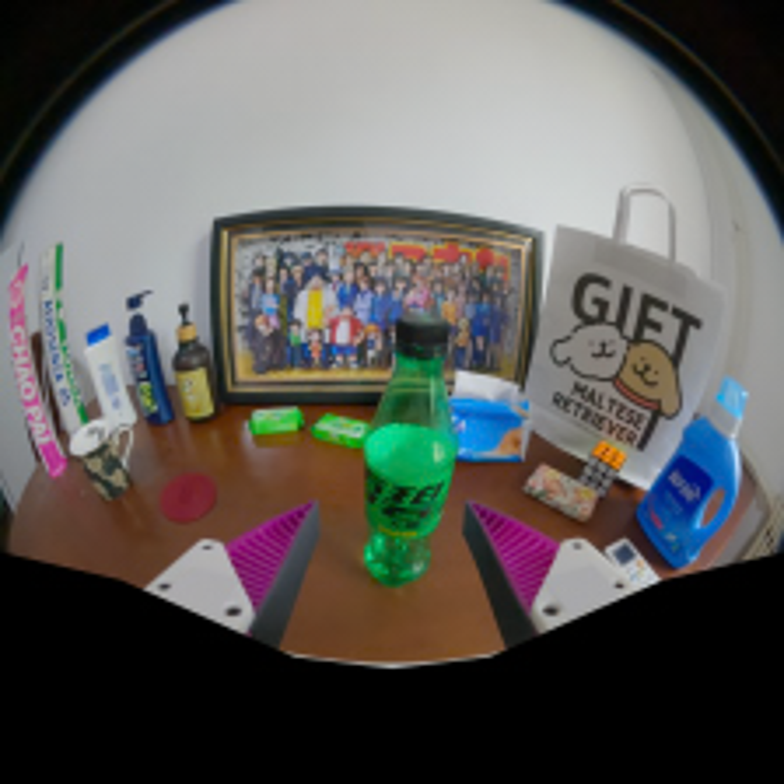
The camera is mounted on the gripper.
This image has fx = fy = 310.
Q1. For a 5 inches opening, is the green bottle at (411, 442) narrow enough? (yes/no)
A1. yes

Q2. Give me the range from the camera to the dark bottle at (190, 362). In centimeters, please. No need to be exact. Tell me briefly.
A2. The depth of the dark bottle at (190, 362) is 42 centimeters.

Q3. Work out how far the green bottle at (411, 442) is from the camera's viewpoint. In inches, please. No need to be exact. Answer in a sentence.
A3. The distance from the camera to the green bottle at (411, 442) is 7 inches.

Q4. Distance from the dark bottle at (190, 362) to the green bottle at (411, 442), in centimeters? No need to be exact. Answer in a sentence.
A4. The real-world distance between the green bottle at (411, 442) and the dark bottle at (190, 362) is approximately 43 centimeters.

